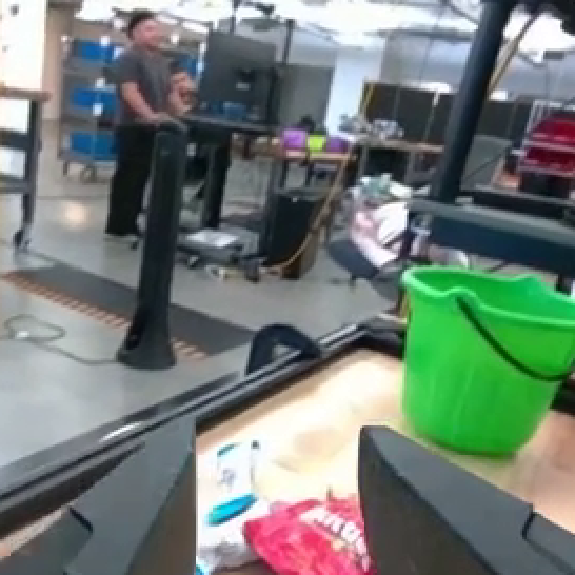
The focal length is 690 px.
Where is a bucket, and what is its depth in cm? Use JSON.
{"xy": [496, 335], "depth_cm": 51.7}
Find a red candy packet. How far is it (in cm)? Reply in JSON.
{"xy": [308, 540], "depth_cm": 38.2}
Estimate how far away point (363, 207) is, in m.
3.401
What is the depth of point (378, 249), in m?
3.001
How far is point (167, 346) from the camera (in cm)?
299.9
